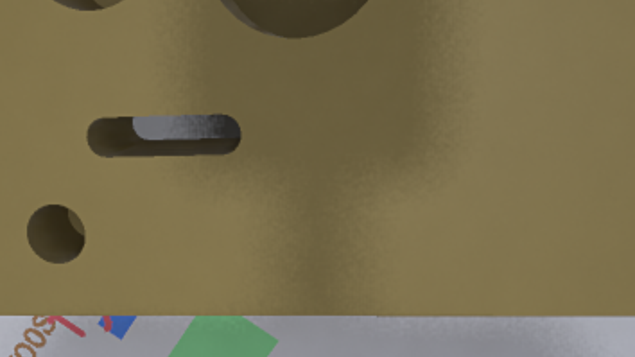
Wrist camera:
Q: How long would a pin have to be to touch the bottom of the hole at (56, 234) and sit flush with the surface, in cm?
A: ~3.5 cm
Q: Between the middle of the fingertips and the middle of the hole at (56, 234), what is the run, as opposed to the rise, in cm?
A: ~8.2 cm
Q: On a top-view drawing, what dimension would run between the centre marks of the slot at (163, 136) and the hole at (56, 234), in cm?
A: ~4.4 cm
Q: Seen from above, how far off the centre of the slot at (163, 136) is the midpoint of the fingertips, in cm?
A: ~6.8 cm
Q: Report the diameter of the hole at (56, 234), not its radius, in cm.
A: ~1.8 cm
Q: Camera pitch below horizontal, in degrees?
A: ~81 degrees
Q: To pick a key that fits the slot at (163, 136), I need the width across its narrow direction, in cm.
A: ~1.1 cm
